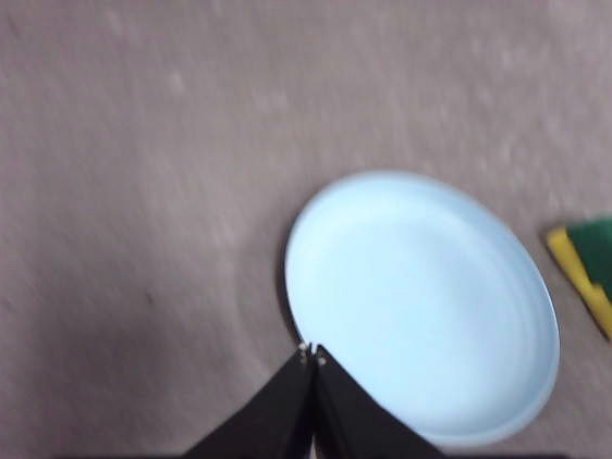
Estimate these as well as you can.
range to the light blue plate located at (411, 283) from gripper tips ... 0.25 m.
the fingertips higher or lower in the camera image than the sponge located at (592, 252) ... Lower.
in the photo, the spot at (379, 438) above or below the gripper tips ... Below.
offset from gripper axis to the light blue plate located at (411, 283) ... 0.07 m to the right and 0.07 m down.
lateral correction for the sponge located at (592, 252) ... 0.22 m to the right.
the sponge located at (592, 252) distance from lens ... 0.39 m.
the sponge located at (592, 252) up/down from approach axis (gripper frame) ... 0.06 m down.
